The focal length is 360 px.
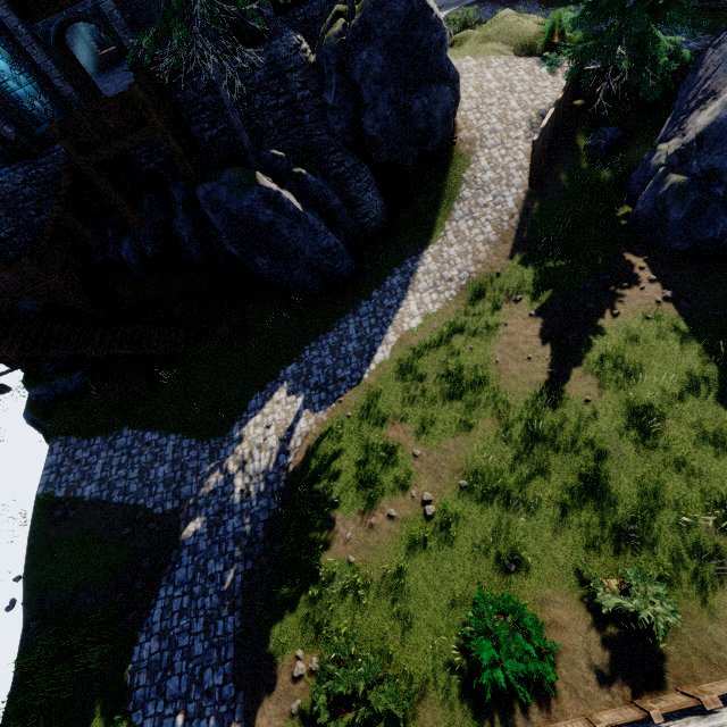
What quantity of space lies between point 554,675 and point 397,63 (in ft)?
62.0

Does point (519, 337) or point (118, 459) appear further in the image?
point (118, 459)

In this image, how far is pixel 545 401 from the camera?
38.1ft

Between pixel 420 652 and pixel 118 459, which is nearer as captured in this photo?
pixel 420 652

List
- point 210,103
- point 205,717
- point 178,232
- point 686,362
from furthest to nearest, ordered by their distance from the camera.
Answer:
point 178,232
point 210,103
point 686,362
point 205,717

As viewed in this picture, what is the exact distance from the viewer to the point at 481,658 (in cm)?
834

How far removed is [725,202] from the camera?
11555mm

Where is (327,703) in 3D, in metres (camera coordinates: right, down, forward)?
(-0.83, 7.85, 8.39)

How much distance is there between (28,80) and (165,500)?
16.1 meters

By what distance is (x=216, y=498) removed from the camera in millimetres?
12984

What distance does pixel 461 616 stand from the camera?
912 cm

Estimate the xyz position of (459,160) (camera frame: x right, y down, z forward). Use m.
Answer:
(4.59, -9.70, 17.39)

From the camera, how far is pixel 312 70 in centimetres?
1427

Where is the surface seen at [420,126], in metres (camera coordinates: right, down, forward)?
(2.45, -10.11, 15.52)

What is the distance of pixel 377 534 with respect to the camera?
10.8 metres

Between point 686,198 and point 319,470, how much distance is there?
1548 cm

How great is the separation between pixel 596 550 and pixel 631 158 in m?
17.1

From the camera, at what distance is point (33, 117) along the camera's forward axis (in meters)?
14.0

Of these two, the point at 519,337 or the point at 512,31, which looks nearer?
the point at 519,337

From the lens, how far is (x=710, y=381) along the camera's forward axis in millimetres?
10461

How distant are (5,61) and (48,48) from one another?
5.49ft

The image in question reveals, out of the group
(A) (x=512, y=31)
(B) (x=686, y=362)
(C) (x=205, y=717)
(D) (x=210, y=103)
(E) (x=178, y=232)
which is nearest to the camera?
(C) (x=205, y=717)

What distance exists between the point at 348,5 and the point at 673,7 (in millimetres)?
11082
